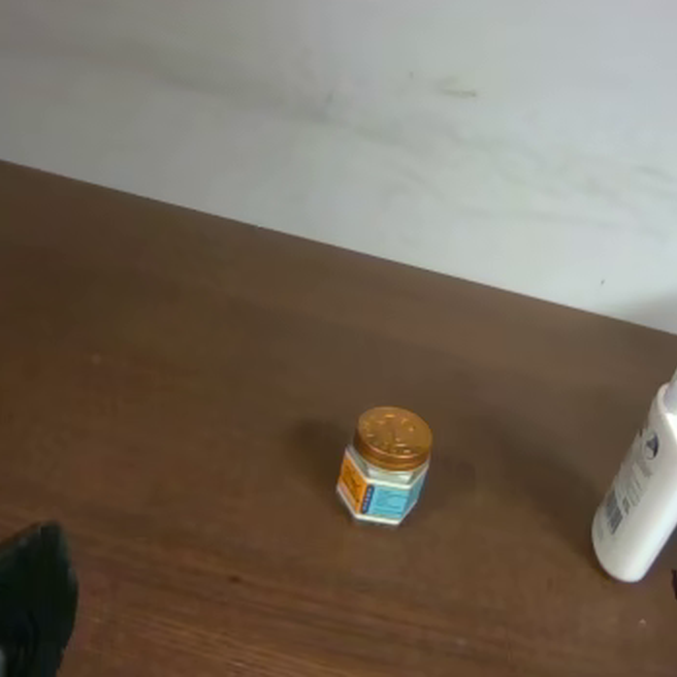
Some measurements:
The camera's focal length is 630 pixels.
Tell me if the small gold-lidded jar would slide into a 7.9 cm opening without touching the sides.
Yes

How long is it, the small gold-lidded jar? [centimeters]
5.8 cm

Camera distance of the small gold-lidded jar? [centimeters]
30.2 cm

